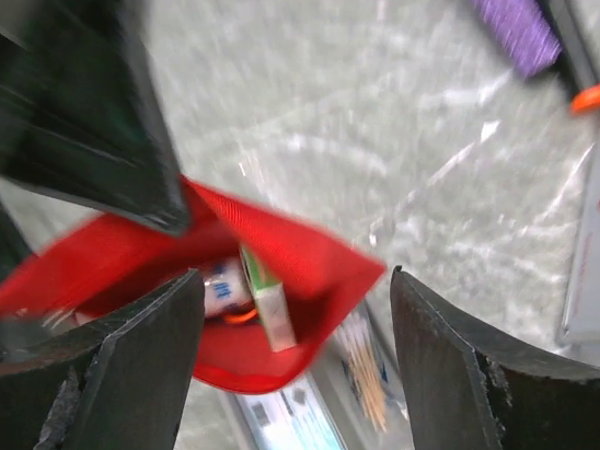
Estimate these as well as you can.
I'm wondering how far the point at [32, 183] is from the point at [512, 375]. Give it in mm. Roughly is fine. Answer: 168 millimeters
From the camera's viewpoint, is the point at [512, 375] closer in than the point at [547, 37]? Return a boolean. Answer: True
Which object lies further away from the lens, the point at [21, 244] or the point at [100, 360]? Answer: The point at [21, 244]
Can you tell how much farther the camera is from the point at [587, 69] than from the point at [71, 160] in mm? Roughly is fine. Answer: 230 millimeters
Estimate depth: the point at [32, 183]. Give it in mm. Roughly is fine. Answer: 161 millimeters
